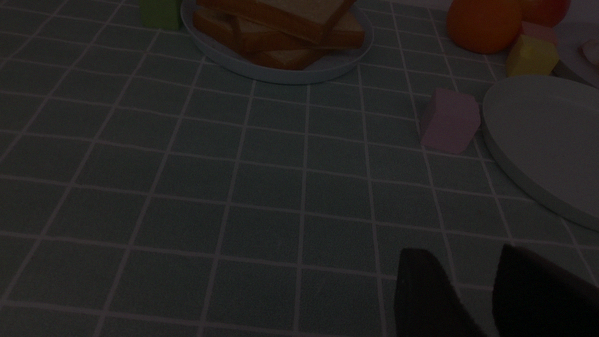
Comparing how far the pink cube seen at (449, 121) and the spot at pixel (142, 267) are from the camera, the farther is the pink cube seen at (449, 121).
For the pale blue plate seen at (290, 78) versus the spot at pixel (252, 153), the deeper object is the pale blue plate seen at (290, 78).
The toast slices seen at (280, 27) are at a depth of 35.4 centimetres.
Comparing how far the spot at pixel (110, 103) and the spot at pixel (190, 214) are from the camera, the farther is the spot at pixel (110, 103).
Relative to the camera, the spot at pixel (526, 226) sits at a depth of 29.7 centimetres.
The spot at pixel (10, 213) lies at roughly 23.7 centimetres from the camera.
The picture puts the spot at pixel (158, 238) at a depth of 24.1 centimetres.
